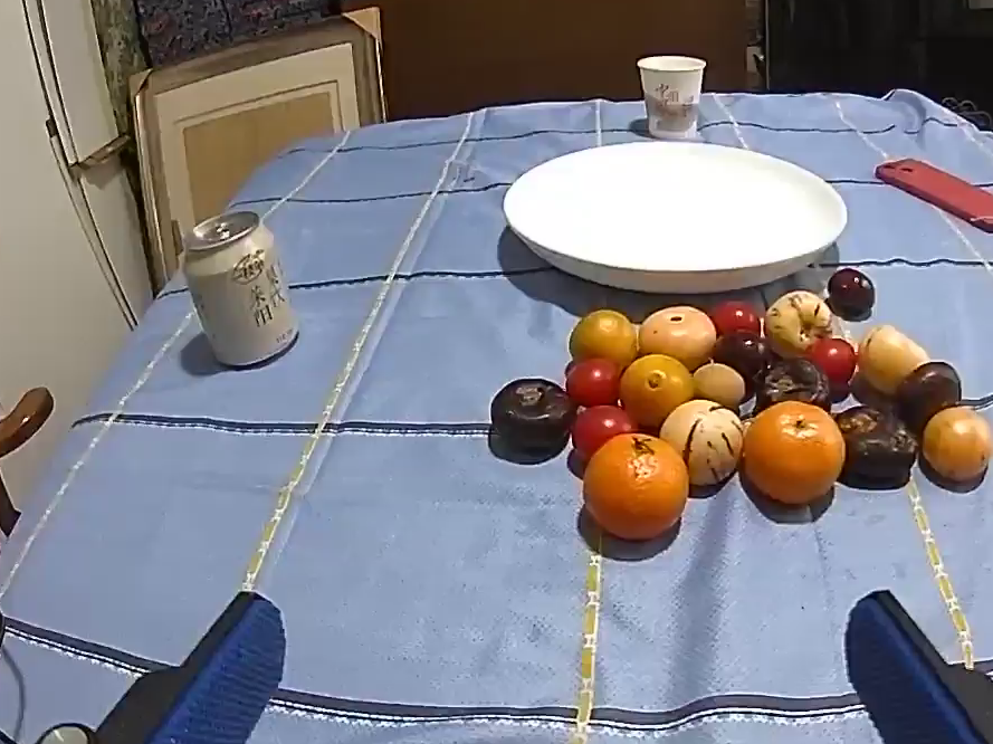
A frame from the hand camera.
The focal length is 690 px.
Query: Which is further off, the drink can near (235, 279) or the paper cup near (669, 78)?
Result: the paper cup
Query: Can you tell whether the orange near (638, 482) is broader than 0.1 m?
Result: no
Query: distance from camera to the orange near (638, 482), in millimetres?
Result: 280 mm
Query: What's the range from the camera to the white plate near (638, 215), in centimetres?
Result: 53.2 cm
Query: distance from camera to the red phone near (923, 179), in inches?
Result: 22.8 in
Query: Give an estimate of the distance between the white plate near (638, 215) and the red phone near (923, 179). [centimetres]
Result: 30.3 cm
